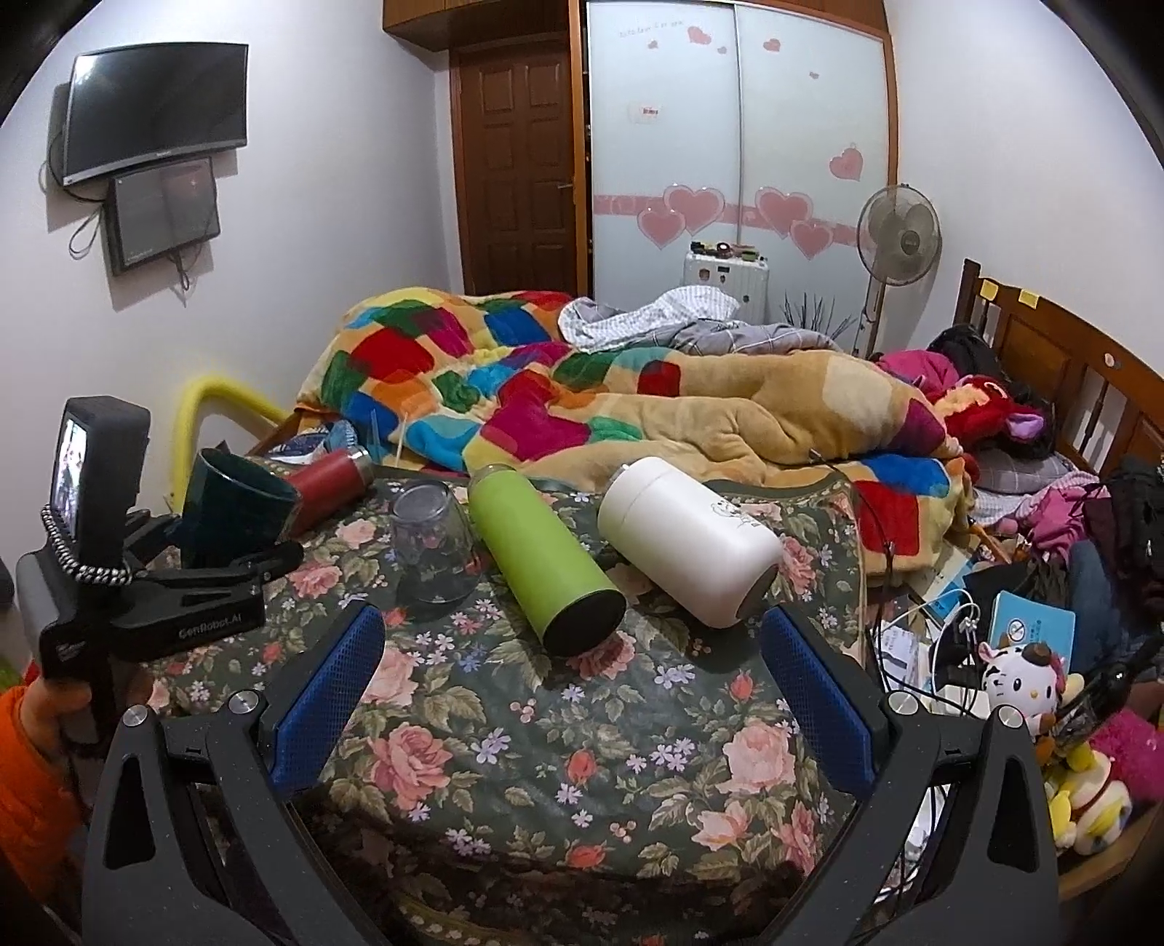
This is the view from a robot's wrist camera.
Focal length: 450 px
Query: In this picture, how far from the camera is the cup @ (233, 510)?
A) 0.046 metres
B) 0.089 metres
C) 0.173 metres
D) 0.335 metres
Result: C) 0.173 metres
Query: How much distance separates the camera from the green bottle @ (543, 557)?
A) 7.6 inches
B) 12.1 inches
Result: B) 12.1 inches
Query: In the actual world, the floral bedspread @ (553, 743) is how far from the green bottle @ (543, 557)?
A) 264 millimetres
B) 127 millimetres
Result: B) 127 millimetres
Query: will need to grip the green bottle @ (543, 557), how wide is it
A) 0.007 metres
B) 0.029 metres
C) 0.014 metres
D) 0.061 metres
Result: D) 0.061 metres
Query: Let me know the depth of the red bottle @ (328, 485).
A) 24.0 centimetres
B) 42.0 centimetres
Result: B) 42.0 centimetres
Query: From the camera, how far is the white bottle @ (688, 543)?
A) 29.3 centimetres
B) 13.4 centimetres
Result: A) 29.3 centimetres
